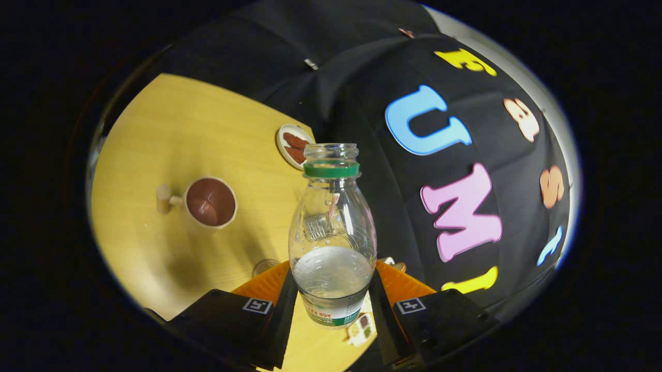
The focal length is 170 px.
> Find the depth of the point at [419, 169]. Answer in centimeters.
Roughly 58 centimeters.
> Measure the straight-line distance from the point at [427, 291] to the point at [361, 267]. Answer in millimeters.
Roughly 50 millimeters.
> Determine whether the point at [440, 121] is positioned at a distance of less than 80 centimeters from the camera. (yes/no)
Yes.
